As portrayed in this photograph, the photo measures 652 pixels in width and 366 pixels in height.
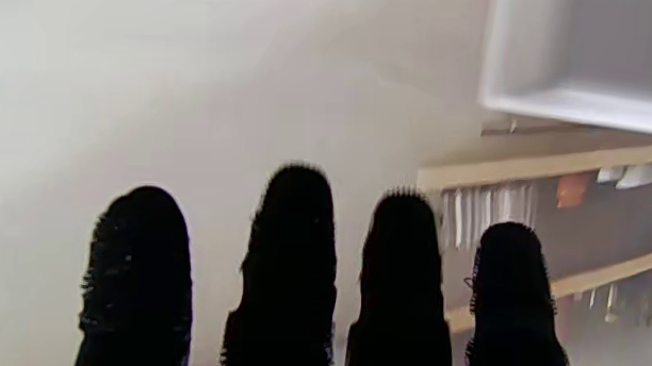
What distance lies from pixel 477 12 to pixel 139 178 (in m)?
0.450

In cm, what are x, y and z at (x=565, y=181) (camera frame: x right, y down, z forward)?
(34.9, -0.3, 81.5)

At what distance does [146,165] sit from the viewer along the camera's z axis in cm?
60.6

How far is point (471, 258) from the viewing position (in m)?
0.767

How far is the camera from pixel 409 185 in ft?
2.380

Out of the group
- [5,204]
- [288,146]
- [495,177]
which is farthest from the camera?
[495,177]

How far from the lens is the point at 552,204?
814 millimetres

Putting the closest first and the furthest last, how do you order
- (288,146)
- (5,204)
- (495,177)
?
(5,204) < (288,146) < (495,177)

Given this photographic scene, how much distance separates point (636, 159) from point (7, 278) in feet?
2.772

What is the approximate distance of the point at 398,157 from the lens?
71.5 centimetres

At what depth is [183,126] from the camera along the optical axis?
0.613m

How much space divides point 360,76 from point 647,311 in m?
0.702

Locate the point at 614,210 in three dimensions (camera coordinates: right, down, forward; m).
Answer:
(0.457, 0.042, 0.875)

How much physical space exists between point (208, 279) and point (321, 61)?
0.885ft

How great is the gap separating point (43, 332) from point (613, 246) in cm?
79.5

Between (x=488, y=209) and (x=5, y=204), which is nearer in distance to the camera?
(x=5, y=204)

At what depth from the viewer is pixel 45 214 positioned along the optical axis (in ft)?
1.898

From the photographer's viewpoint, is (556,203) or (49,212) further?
(556,203)

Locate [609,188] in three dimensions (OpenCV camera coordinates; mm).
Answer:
(441, 9, 860)

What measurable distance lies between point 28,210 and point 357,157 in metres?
0.338

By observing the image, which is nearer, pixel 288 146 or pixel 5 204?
pixel 5 204

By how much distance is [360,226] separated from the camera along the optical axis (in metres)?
0.708

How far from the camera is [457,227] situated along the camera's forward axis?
0.750 m
